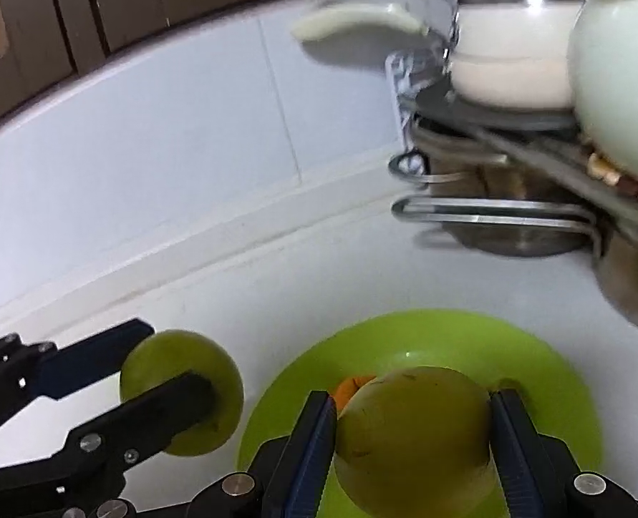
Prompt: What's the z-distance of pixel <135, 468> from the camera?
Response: 299 mm

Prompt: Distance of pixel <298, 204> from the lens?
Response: 506 mm

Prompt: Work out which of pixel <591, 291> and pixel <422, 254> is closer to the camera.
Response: Pixel <591, 291>

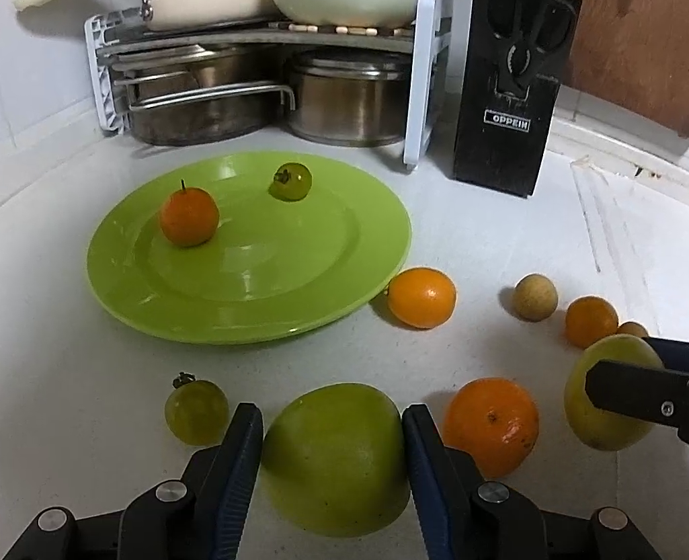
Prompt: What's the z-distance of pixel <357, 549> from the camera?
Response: 135 mm

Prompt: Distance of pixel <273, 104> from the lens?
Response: 459 mm

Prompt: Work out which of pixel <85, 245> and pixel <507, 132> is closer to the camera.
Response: Pixel <85, 245>

